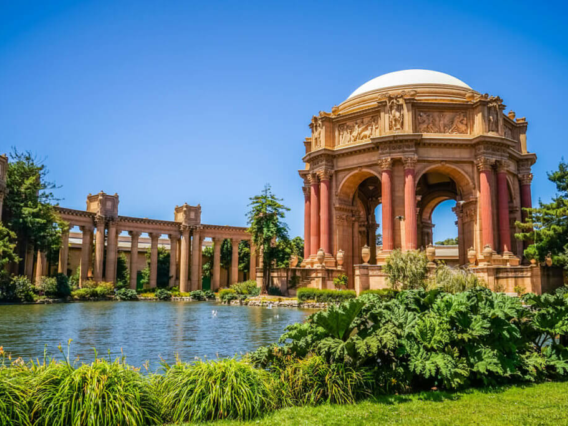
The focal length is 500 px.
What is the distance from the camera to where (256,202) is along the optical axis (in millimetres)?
45709

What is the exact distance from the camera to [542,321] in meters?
8.66

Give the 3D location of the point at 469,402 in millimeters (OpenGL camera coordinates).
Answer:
(2558, -2610, -6874)

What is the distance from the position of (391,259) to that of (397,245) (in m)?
8.62

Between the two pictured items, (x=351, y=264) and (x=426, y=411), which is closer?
(x=426, y=411)

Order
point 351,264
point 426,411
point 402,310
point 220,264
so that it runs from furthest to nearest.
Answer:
1. point 220,264
2. point 351,264
3. point 402,310
4. point 426,411

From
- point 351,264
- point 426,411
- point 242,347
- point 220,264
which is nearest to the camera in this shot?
point 426,411

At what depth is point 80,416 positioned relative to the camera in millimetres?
5589

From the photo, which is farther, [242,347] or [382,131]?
[382,131]

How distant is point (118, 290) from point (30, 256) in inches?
435

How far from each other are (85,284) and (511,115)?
146 ft

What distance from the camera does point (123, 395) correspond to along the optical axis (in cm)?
587

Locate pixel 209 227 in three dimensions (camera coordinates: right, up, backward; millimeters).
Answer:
(-9985, -2000, -66959)

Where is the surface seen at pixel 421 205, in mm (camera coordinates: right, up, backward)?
(15171, 826, -55253)

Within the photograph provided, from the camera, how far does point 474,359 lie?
7734mm

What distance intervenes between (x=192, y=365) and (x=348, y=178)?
122 feet

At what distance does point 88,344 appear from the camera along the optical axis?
43.8 ft

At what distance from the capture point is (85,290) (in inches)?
1908

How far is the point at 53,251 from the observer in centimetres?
5696

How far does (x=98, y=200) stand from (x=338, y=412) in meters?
57.4

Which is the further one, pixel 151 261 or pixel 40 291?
pixel 151 261

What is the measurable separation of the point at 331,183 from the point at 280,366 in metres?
36.7

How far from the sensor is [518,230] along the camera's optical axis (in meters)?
42.4
